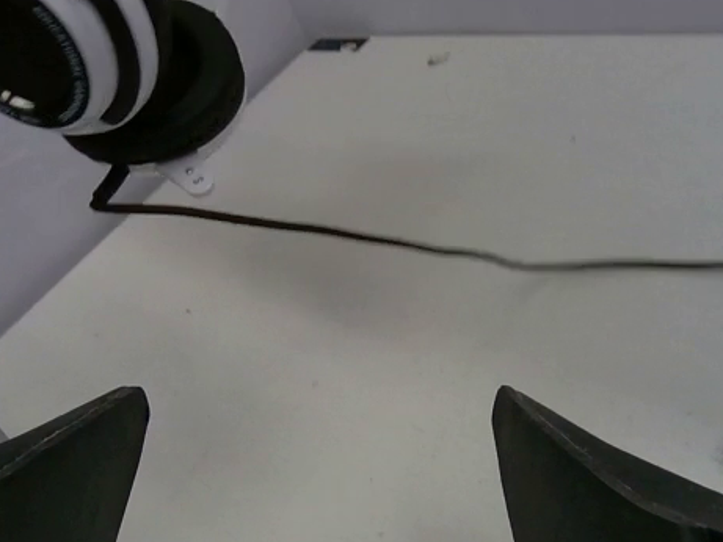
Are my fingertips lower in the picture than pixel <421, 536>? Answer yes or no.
No

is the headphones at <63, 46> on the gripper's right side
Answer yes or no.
No

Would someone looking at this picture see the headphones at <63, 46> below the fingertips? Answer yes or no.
No

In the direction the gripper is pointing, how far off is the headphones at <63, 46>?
Roughly 15.6 centimeters

